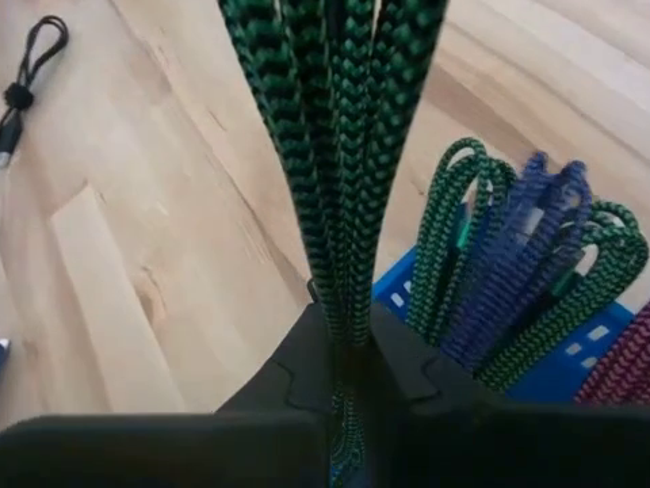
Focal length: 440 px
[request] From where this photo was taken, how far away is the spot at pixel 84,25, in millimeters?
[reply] The spot at pixel 84,25 sits about 383 millimeters away.
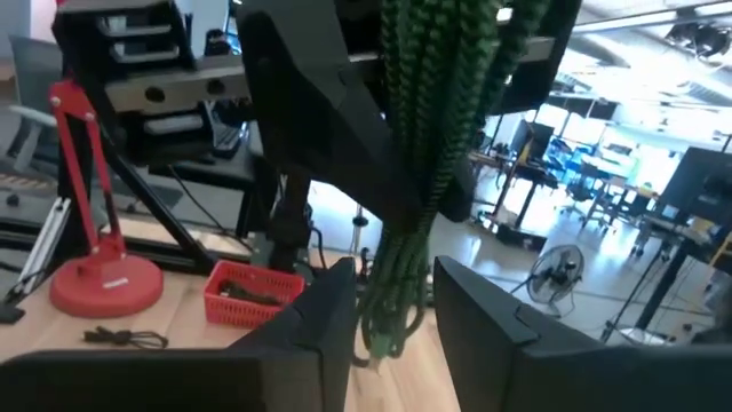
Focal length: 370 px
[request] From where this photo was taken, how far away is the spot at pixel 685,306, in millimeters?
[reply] The spot at pixel 685,306 sits about 3547 millimeters away.
